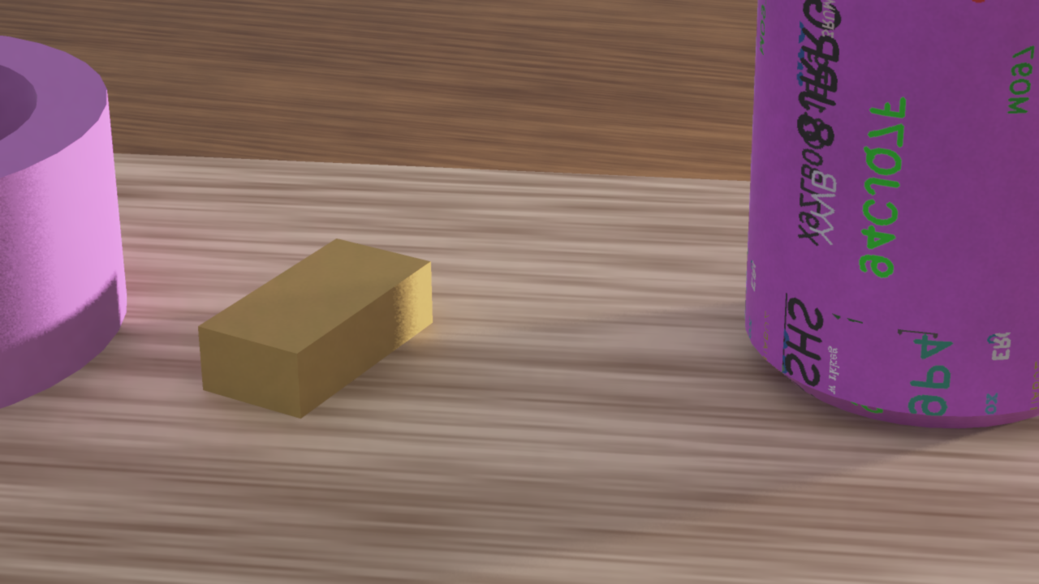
| the point at (257, 151) to the point at (463, 234) depth separation | 89 centimeters |
| closer one (the point at (327, 499), the point at (497, 165)) | The point at (327, 499) |
| the block @ (315, 327) depth estimate | 43 centimeters |
| the point at (49, 296) distance to camera | 44 centimeters |
| the point at (966, 473) range from camera | 41 centimeters |
